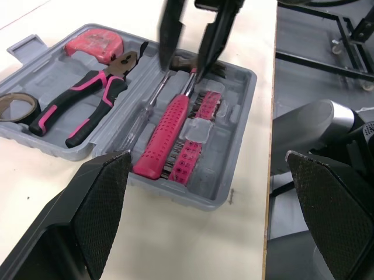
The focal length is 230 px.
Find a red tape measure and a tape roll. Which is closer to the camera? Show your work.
Red tape measure: pixel (96, 42), depth ≈ 28.8 cm
Tape roll: pixel (17, 105), depth ≈ 22.0 cm
Comparison: 22.0 < 28.8
Answer: tape roll
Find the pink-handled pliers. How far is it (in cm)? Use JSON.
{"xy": [108, 100], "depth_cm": 23.5}
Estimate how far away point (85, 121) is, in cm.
21.5
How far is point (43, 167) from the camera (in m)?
0.190
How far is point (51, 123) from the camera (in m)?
0.212
